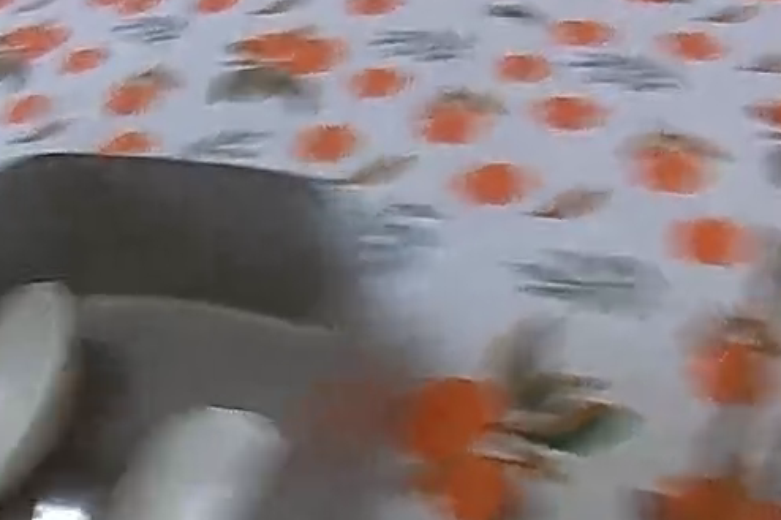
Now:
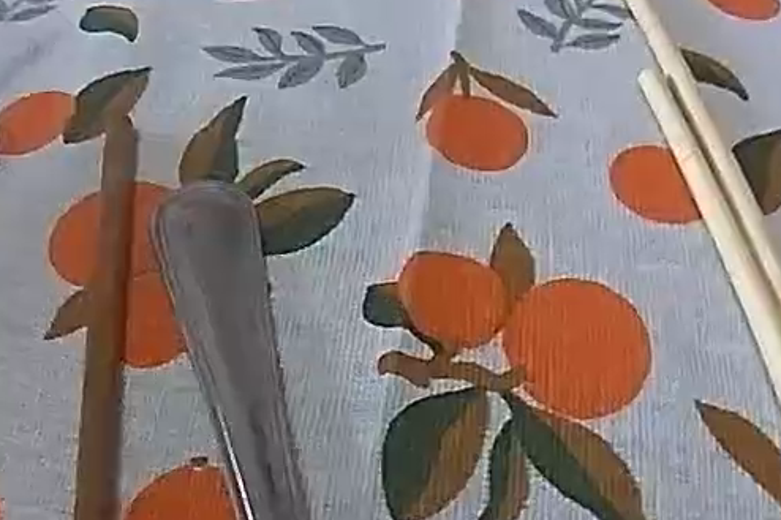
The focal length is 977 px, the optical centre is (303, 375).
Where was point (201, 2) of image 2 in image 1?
out of view
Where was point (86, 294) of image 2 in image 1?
out of view
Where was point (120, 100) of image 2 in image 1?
out of view
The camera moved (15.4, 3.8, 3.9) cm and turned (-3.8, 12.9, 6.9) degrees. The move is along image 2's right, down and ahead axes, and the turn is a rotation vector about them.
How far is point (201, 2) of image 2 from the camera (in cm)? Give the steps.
Match in image 1: out of view, so can't triangulate
Estimated depth ≈ 22.3 cm
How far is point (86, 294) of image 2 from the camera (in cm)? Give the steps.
Match in image 1: out of view, so can't triangulate
Estimated depth ≈ 17.0 cm
